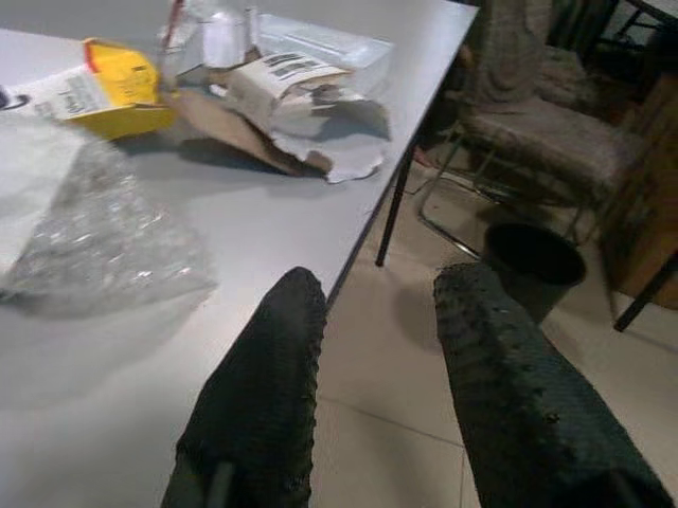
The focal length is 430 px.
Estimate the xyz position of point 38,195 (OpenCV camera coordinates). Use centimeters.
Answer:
(-11.1, -2.1, 15.7)

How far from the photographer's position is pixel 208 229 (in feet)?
0.74

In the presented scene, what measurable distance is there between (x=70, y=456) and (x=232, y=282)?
0.09 metres

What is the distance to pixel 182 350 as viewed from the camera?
16.9 centimetres

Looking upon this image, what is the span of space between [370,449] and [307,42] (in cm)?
75.3

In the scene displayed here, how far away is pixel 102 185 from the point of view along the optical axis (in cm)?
17.7

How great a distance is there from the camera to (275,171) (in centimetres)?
27.6

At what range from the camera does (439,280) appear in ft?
0.33

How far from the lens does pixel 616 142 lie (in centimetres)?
115.0

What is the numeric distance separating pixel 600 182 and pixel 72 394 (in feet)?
3.71

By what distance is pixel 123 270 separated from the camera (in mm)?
175

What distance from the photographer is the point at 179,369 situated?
163 mm

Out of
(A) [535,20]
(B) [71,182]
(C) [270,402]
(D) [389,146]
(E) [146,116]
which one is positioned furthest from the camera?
(A) [535,20]

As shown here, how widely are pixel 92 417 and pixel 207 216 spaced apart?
0.383ft

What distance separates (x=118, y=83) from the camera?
0.853 ft

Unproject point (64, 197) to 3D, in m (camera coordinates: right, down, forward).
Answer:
(-0.106, -0.021, 0.164)

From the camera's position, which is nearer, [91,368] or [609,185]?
[91,368]

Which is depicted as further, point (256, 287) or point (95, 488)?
point (256, 287)

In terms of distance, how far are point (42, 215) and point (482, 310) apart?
0.519ft

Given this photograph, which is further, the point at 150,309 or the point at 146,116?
the point at 146,116

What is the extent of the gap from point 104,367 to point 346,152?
19.5 centimetres

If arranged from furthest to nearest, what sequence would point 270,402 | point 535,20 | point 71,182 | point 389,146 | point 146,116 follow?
point 535,20 → point 389,146 → point 146,116 → point 71,182 → point 270,402

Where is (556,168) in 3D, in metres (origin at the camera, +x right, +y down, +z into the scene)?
(0.531, -0.209, 1.063)
